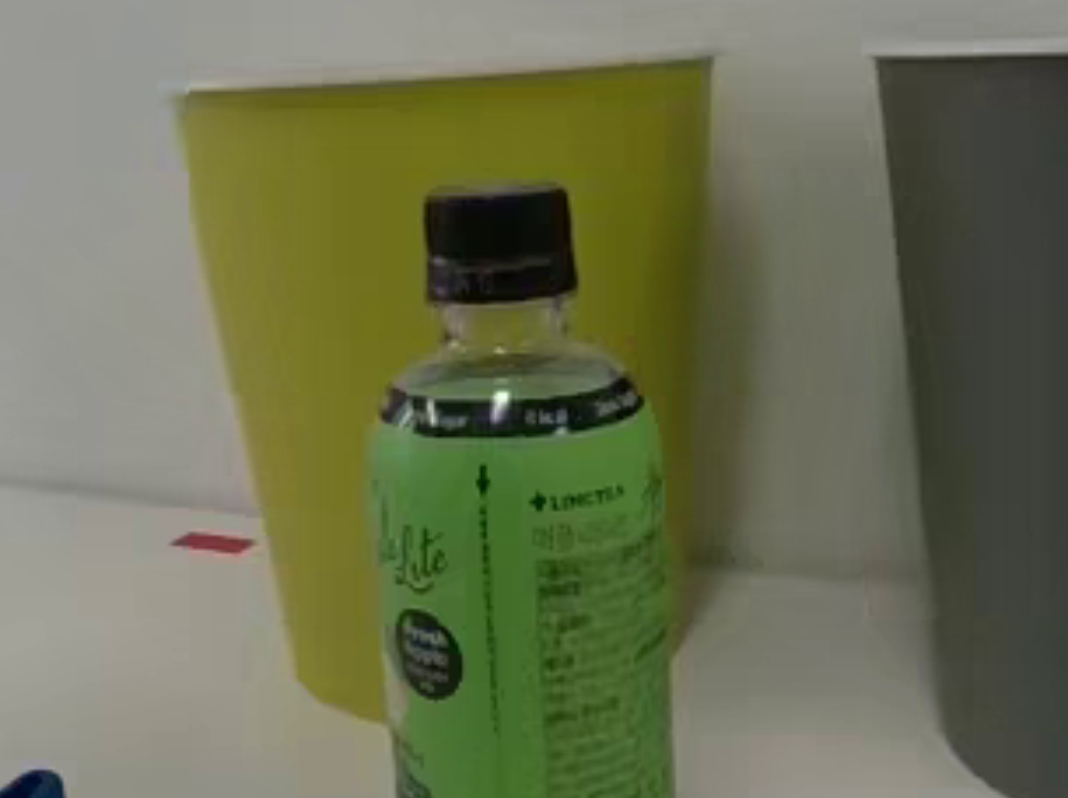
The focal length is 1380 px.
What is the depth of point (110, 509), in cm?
73.9
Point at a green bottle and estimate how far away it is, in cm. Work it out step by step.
Pixel: (512, 509)
Endpoints: (388, 668), (667, 646)
Size in the image = sqrt((667 - 388)**2 + (668 - 646)**2) = 280 px
Real size ~ 5.9 cm
Distance = focal length * real size / size in the image = 1380 * 5.9 / 280 = 29.1 cm
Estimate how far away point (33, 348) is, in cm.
75.7
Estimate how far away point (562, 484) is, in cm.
26.9
